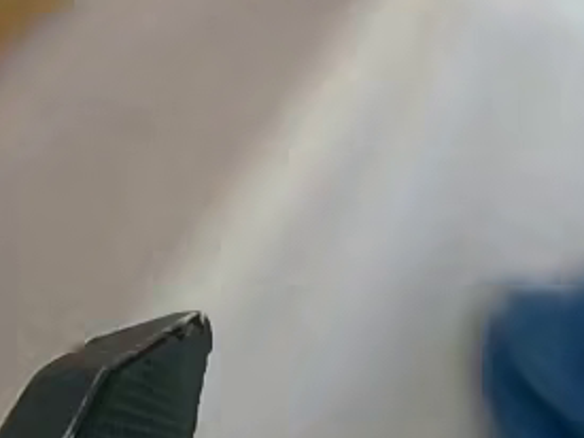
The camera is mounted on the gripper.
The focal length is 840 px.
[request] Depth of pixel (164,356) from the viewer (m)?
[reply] It's about 0.090 m away.
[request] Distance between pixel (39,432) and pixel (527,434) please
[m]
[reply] Close to 0.161 m.
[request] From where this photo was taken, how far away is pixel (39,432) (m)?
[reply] About 0.071 m from the camera.
